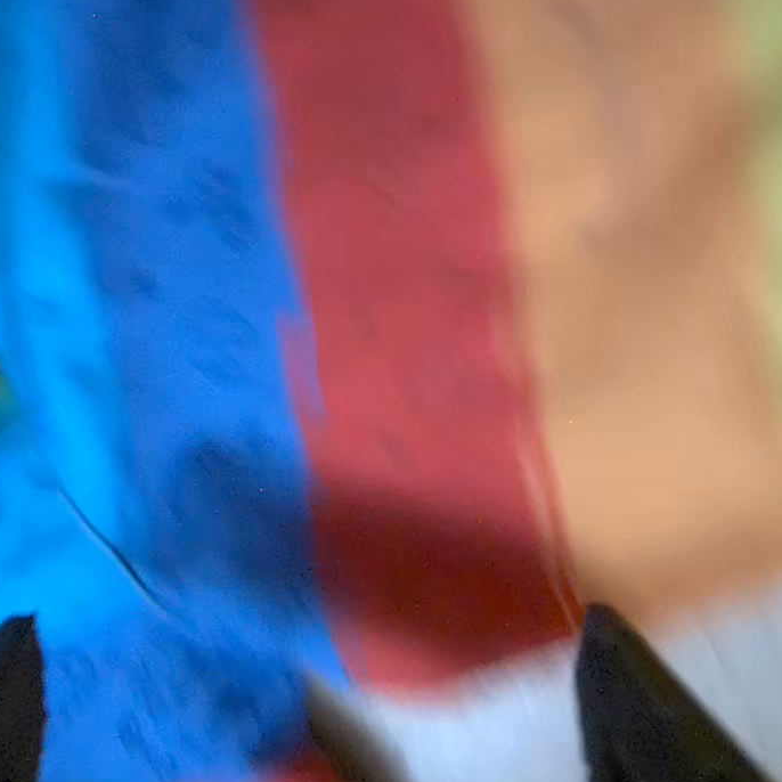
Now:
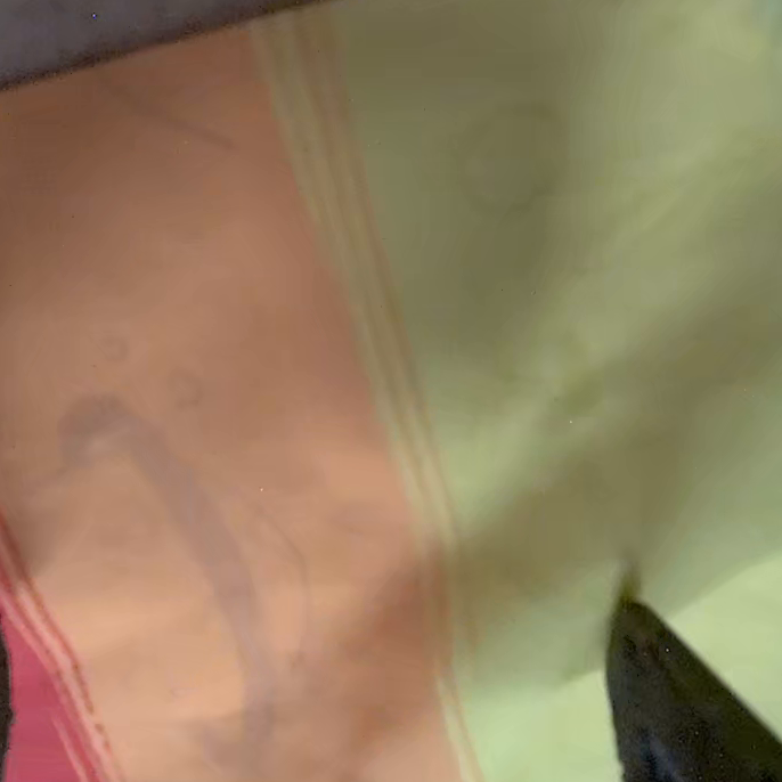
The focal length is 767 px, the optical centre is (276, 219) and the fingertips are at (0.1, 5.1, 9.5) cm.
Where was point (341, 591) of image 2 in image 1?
[687, 125]
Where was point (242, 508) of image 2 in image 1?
[632, 70]
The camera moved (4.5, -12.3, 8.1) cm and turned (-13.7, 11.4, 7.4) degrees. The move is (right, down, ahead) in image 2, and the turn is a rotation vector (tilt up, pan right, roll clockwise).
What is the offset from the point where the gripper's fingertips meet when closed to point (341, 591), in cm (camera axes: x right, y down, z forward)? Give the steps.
Same point in image 1: (687, 125)
Lens distortion: small
With the camera's turn undone = (687, 125) rotated by (13.7, -11.4, -7.4) degrees = (500, -98)
Disparity in y = -98 - 591 = -689 px
Pixels from centre = -98 - 219 = -317 px
Depth = (focal length × move down - pixels from centre × move ahead) / disparity = (767 × (-12.3) - (-317) × 8.1) / (-689) = (-9434.1 - (-2567.7)) / (-689) = -6866.4 / (-689) = 10.0 cm
Right of the camera ≈ 0.8 cm
Down from the camera ≈ 4.5 cm
Offset = (right, down, depth) - fingertips = (0.8, 4.5, 10.0) - (0.1, 5.1, 9.5) = (0.7, -0.6, 0.5) cm
Between the fingers? maybe
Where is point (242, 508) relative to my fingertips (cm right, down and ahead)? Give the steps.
Same point in image 1: (632, 70)
Lens distortion: small
With the camera's turn undone = (632, 70) rotated by (13.7, -11.4, -7.4) degrees = (447, -153)
Disparity in y = -153 - 508 = -661 px
Pixels from centre = -153 - 219 = -372 px
Depth = (focal length × move down - pixels from centre × move ahead) / disparity = (767 × (-12.3) - (-372) × 8.1) / (-661) = (-9434.1 - (-3013.2)) / (-661) = -6420.9 / (-661) = 9.7 cm
Right of the camera ≈ -0.4 cm
Down from the camera ≈ 3.4 cm
Offset = (right, down, depth) - fingertips = (-0.4, 3.4, 9.7) - (0.1, 5.1, 9.5) = (-0.5, -1.7, 0.2) cm
Between the fingers? maybe
